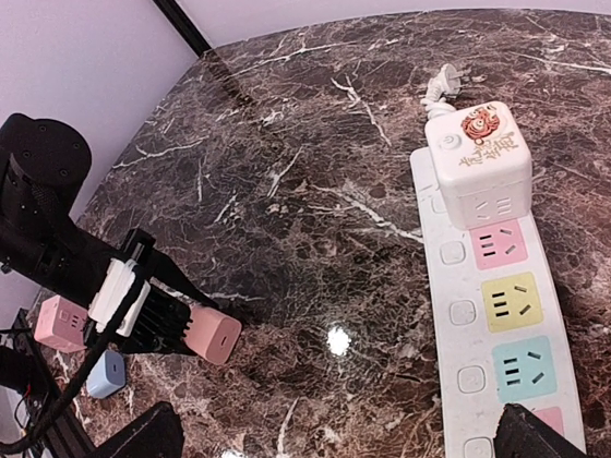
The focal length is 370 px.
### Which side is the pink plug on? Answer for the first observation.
left

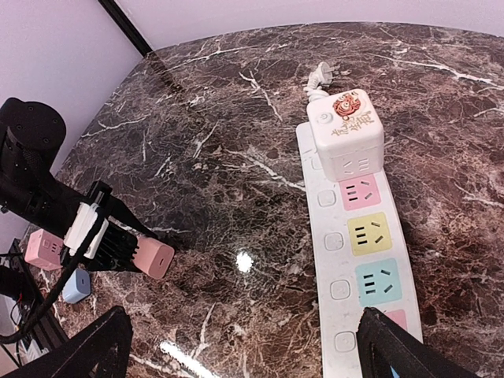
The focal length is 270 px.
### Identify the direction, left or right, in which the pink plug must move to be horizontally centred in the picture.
right

